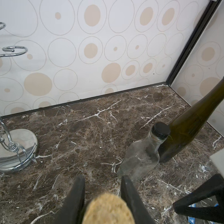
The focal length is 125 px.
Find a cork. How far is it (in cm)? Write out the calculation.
Location: (108, 209)
Edges: (86, 208), (128, 208)
Size in the image = 128 - 86 = 42 px
Real size ≈ 2.2 cm
Distance from the camera = focal length × real size / size in the image = 125 × 2.2 / 42 = 6.5 cm
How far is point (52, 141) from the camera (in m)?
0.469
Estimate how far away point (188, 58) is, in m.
0.702
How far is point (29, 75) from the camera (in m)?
0.480
